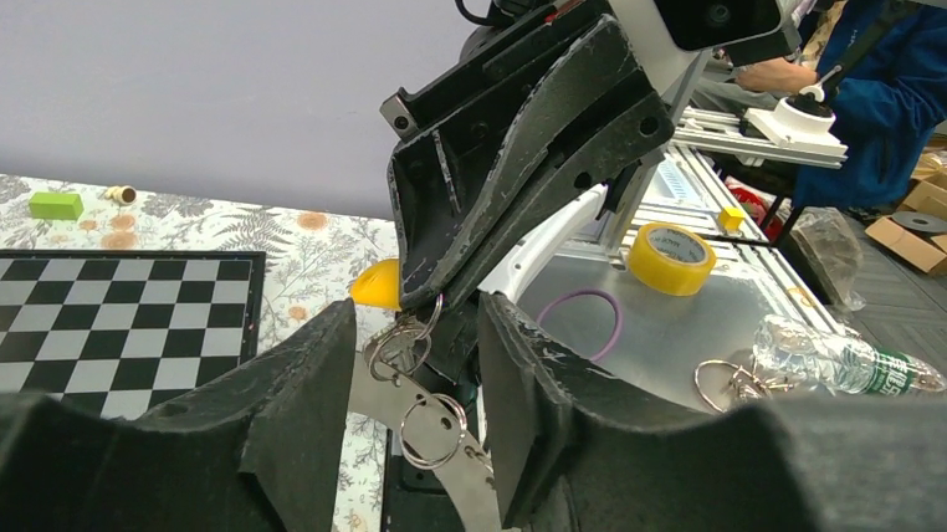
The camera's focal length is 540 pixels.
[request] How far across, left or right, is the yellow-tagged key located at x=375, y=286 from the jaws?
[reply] left 1.5 cm
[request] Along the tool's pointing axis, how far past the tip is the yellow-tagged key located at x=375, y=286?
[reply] 3.0 cm
